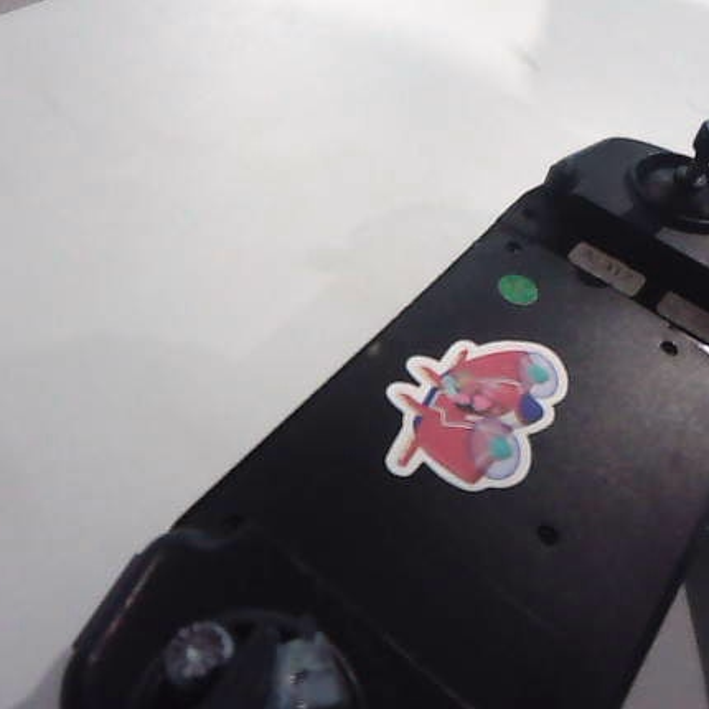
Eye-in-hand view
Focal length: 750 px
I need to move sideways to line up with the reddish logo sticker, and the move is 3.5 centimeters to the right.
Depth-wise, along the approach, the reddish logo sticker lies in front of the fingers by 7.5 centimeters.
